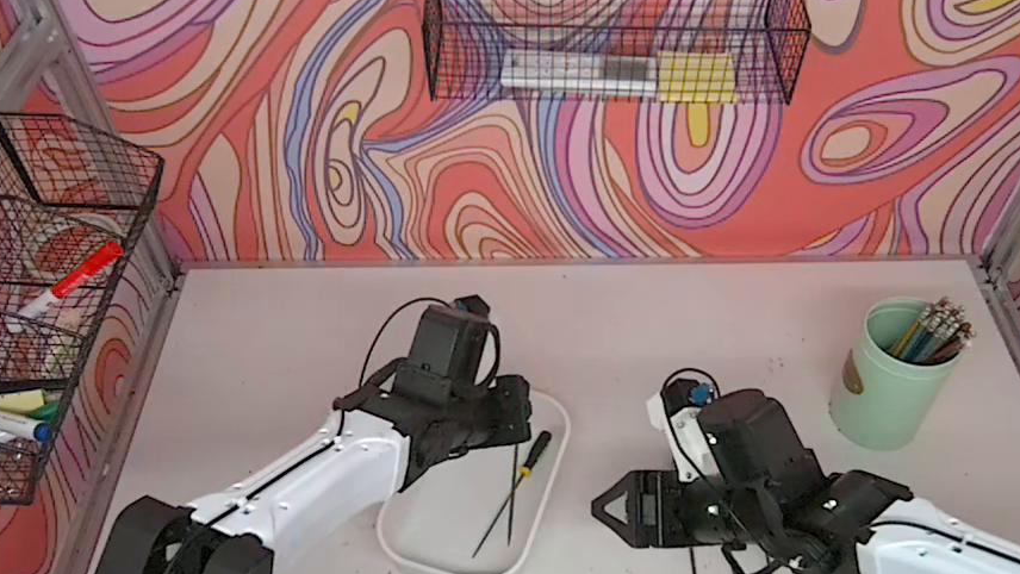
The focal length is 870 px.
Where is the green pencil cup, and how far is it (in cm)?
(882, 398), 98.9 cm
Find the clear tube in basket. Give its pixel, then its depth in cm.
(623, 75), 83.5 cm
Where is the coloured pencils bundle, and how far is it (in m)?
(938, 332), 0.917 m
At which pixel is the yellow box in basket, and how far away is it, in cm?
(679, 68), 92.7 cm
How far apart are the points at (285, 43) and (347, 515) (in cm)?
64.4
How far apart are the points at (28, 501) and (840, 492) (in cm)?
63.1
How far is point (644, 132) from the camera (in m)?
1.12
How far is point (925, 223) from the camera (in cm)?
123.6
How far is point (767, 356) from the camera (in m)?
1.12
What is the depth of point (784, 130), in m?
1.12
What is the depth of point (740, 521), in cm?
69.8
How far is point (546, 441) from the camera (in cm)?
103.2
